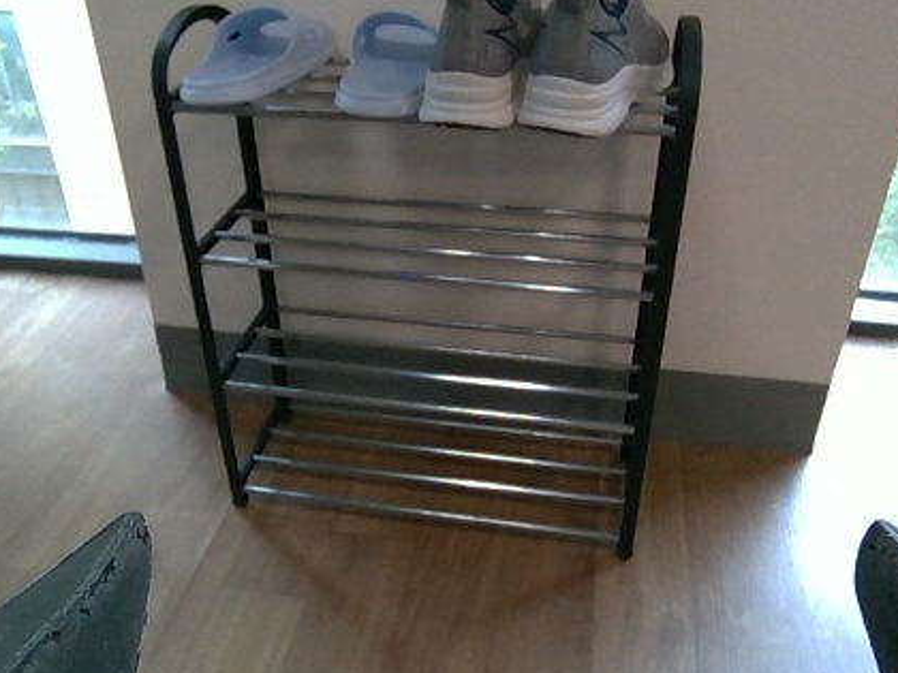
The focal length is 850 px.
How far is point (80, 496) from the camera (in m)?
1.133
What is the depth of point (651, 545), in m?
1.003
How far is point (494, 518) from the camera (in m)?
1.050
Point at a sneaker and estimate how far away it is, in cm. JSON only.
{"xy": [601, 54], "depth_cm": 70.4}
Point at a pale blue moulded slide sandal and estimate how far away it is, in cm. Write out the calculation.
Location: (266, 48)
Opposite edges: (182, 84), (321, 22)
Apparent size = √((321 - 182)² + (84 - 22)²) = 152 px
Real size ≈ 15.5 cm
Distance = focal length · real size / apparent size = 850 · 15.5 / 152 = 86.7 cm
